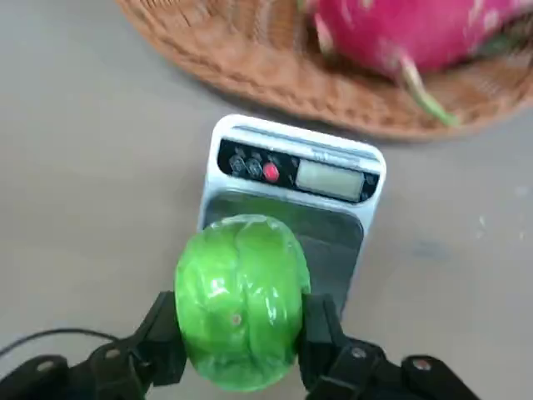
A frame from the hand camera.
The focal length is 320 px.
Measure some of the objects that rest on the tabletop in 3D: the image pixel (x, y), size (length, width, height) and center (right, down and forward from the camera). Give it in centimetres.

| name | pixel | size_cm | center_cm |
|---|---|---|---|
| digital kitchen scale | [326, 189] | [14.7, 13.9, 2.5] | [1.7, 0.7, 28.6] |

